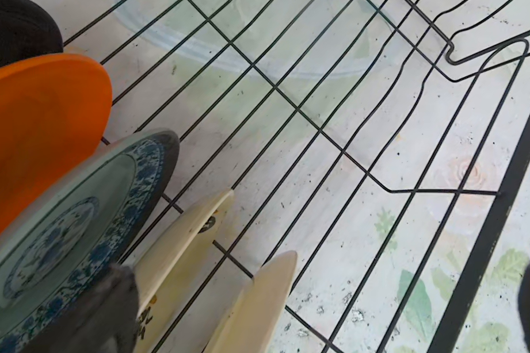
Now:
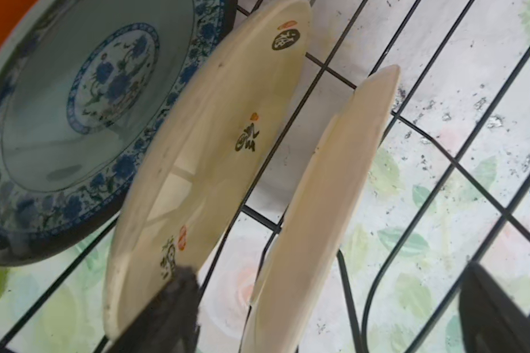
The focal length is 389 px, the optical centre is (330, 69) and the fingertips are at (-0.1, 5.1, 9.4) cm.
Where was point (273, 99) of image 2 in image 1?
[172, 284]
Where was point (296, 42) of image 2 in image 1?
[211, 229]
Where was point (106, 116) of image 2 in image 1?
[30, 280]
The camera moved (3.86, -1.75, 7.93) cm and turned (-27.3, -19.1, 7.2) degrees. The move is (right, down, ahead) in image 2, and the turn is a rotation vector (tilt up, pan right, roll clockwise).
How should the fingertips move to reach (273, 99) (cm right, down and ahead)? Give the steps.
In image 1: (172, 284)
Lens distortion: small
With the camera's turn undone = (172, 284) rotated by (27.3, 19.1, -7.2) degrees = (334, 80)
Shift in x = 334 − 273 = 61 px
Pixels from centre = 334 − 330 = 4 px
Depth = (focal length × move right − pixels from centre × move ahead) / shift = (389 × 3.86 − 4 × 7.93) / 61 = (1501.54 − 31.72) / 61 = 1469.82 / 61 = 24.1 cm
Right of the camera ≈ -3.5 cm
Down from the camera ≈ 1.7 cm
Offset = (right, down, depth) − fingertips = (-3.5, 1.7, 24.1) − (-0.1, 5.1, 9.4) = (-3.4, -3.4, 14.7) cm
Between the fingers? no
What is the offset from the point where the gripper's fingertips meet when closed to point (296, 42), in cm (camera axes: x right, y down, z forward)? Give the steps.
In image 1: (211, 229)
Lens distortion: small
With the camera's turn undone = (211, 229) rotated by (27.3, 19.1, -7.2) degrees = (357, 36)
Shift in x = 357 − 296 = 61 px
Pixels from centre = 357 − 330 = 27 px
Depth = (focal length × move right − pixels from centre × move ahead) / shift = (389 × 3.86 − 27 × 7.93) / 61 = (1501.54 − 214.11) / 61 = 1287.43 / 61 = 21.1 cm
Right of the camera = (x − centre x) × depth / focal length = (296 − 330) × 21.1 / 389 = -1.8 cm
Down from the camera = (y − centre y) × depth / focal length = (42 − 69) × 21.1 / 389 = -1.5 cm
Offset = (right, down, depth) − fingertips = (-1.8, -1.5, 21.1) − (-0.1, 5.1, 9.4) = (-1.7, -6.6, 11.7) cm
Between the fingers? no
